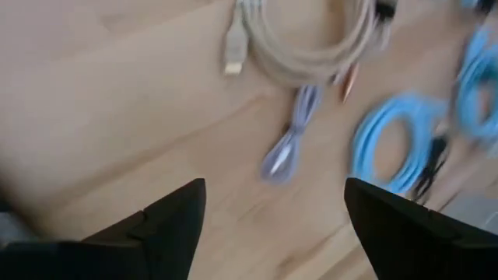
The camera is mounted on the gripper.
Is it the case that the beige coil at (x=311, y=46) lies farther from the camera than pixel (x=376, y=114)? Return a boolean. False
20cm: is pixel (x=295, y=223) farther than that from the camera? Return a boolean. True
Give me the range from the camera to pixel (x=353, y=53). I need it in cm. 27cm.
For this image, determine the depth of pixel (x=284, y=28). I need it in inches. 9in.
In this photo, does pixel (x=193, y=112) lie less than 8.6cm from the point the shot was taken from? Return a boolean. False
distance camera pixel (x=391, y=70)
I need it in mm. 298mm.
